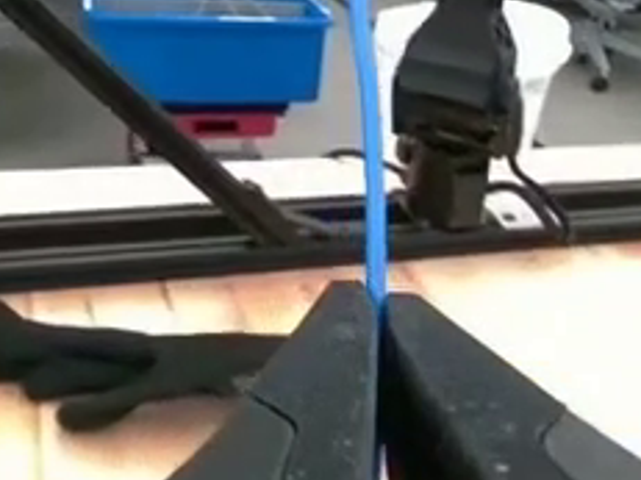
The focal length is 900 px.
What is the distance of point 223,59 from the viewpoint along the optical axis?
1984 millimetres

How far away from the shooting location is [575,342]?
0.589m

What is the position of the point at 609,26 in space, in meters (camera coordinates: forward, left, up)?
(3.892, -1.256, 0.935)

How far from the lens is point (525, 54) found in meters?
1.787

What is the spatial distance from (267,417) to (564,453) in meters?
0.023

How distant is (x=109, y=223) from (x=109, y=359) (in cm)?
16.6

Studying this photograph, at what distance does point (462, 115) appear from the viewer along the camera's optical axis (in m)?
0.618

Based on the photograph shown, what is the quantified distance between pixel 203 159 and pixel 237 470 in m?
0.520

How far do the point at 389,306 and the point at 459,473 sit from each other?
3.2cm

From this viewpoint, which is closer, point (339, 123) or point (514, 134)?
point (514, 134)

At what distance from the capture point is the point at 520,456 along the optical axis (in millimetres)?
68

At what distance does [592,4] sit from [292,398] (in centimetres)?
375.6

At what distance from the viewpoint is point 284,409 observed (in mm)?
74

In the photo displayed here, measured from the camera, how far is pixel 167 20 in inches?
74.76

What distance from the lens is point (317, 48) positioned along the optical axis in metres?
2.037

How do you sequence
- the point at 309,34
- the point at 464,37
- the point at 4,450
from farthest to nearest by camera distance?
1. the point at 309,34
2. the point at 464,37
3. the point at 4,450

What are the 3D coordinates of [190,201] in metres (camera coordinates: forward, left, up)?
(0.698, 0.102, 0.031)

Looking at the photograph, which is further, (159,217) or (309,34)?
(309,34)

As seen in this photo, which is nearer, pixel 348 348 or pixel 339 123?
pixel 348 348

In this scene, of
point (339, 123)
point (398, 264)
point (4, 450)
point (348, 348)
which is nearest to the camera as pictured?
point (348, 348)

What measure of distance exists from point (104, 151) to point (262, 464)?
2.439 meters

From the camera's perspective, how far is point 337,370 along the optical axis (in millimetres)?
82

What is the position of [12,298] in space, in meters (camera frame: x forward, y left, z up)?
(0.570, 0.197, -0.037)
